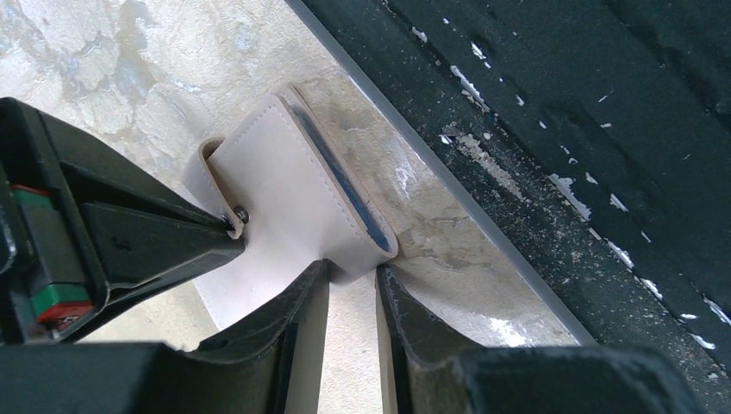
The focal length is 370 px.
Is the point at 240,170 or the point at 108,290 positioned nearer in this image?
the point at 108,290

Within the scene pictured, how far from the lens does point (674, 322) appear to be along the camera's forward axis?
0.114m

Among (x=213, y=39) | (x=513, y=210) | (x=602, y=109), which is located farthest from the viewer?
(x=213, y=39)

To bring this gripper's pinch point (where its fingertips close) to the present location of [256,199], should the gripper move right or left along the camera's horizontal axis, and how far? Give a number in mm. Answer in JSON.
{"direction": "left", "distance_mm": 41}

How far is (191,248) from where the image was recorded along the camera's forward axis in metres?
0.124

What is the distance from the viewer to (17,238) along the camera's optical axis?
70 millimetres

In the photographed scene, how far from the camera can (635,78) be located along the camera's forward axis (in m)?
0.098

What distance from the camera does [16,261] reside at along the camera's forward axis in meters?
0.068

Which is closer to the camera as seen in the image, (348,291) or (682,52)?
(682,52)

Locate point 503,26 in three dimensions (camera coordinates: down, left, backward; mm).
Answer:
(-54, -39, -108)

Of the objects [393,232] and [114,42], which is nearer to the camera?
[393,232]

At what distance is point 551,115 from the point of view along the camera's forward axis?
0.109 metres

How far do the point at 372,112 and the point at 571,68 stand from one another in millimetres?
65

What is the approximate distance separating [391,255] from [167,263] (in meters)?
0.076

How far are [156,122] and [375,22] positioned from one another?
12.4 cm

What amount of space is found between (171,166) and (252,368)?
0.169m

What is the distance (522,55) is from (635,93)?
0.032 m

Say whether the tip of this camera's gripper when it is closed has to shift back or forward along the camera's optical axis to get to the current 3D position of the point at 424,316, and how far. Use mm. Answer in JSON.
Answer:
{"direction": "back", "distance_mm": 58}

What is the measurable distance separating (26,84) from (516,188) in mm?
282

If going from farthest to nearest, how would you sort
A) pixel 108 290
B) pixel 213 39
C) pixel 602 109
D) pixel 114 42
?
1. pixel 114 42
2. pixel 213 39
3. pixel 602 109
4. pixel 108 290

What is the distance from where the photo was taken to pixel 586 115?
0.105 m

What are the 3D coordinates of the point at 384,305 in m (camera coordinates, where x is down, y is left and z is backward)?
(0.026, -0.003, -0.100)

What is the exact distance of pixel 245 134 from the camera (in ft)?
0.505

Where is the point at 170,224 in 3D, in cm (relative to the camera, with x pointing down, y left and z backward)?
(0.5, 6.5, -11.9)

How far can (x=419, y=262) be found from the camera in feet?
0.475

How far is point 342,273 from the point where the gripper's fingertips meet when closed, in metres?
0.006

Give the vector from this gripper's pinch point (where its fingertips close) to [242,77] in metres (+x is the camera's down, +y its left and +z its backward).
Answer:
(-0.080, 0.046, -0.007)
